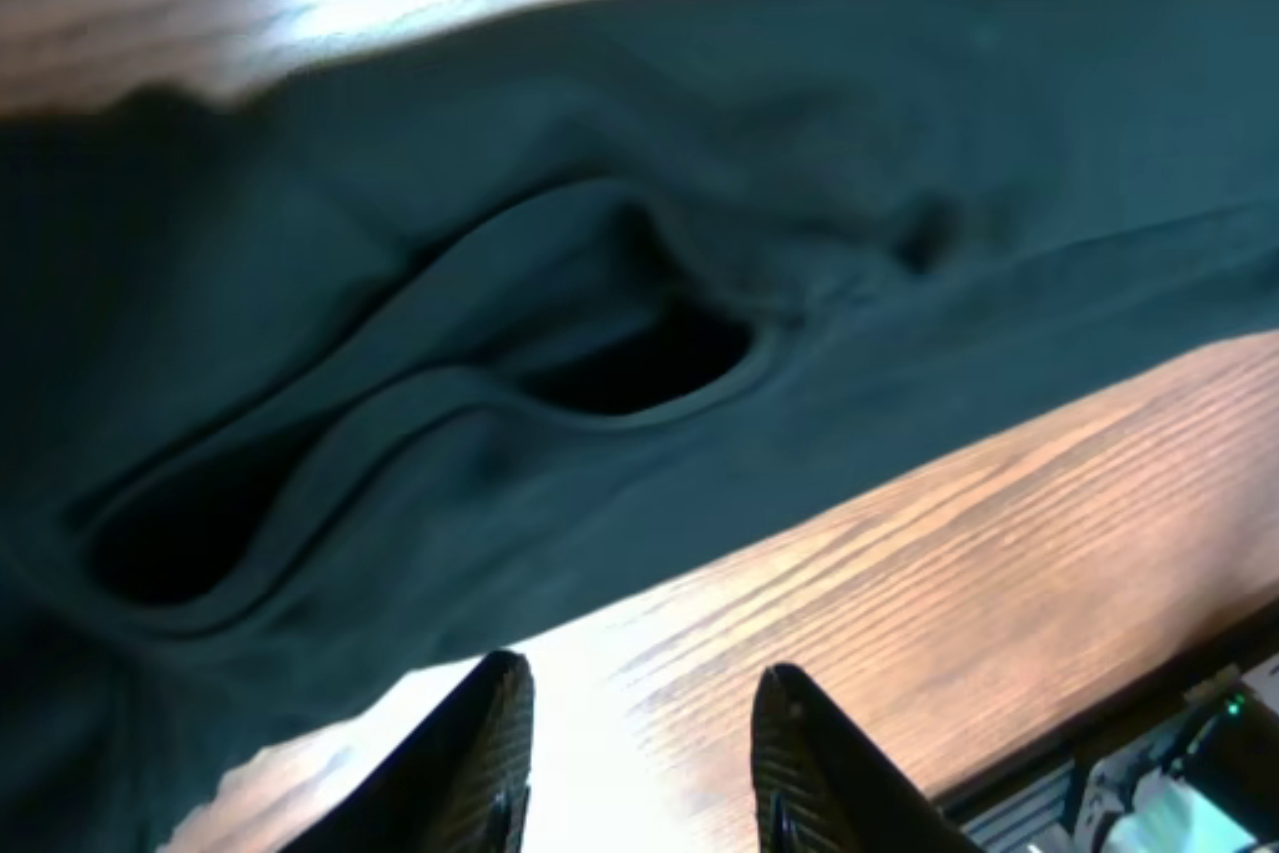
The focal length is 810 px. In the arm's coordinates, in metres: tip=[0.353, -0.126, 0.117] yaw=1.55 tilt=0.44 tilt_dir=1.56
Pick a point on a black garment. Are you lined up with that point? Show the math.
Black garment: at (355, 365)
Going straight down, the gripper lands at: (432, 346)
Gap right in the picture ≈ -0.018 m
Gap up in the picture ≈ -0.001 m
Picture right, in the arm's axes = (cos(yaw), sin(yaw)) = (cos(1.55), sin(1.55)) = (0.021, 1.000)
Picture up, in the arm's axes = (-sin(yaw), cos(yaw)) = (-1.000, 0.021)
Move = gap right × picture right + gap up × picture up = -0.018 × (0.021, 1.000) + (-0.001) × (-1.000, 0.021) = (0.001, -0.018) m
Goal = tip + move = (0.353, -0.126) + (0.001, -0.018) = (0.354, -0.144) m
Length of the move = √(0.001² + (-0.018)²) = 0.018 m
Lined up (within 0.02 m)? 0.018 < 0.02, so yes
